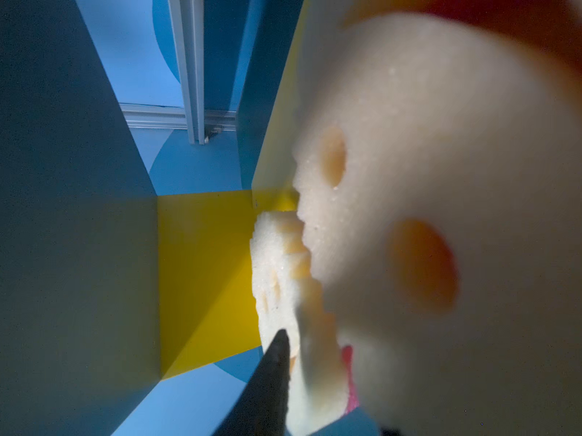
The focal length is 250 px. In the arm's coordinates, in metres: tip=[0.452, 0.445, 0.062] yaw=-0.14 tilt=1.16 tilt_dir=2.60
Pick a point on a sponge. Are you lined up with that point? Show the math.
Sponge: pixel (277, 271)
Where the gripper would land, going straight down: (323, 338)
Error right in the picture ≈ -0.032 m
Error up in the picture ≈ 0.015 m
Picture right, in the arm's axes = (cos(yaw), sin(yaw)) = (cos(-0.14), sin(-0.14)) = (0.990, -0.140)
Picture up, in the arm's axes = (-sin(yaw), cos(yaw)) = (0.140, 0.990)
Move = error right * picture right + error up * picture up = -0.032 * (0.990, -0.140) + 0.015 * (0.140, 0.990) = (-0.030, 0.019) m
Target = tip + move = (0.452, 0.445) + (-0.030, 0.019) = (0.422, 0.464) m
Length of the move = sqrt((-0.030)^2 + 0.019^2) = 0.036 m
Lined up (within 0.02 m)? 0.036 >= 0.02, so no
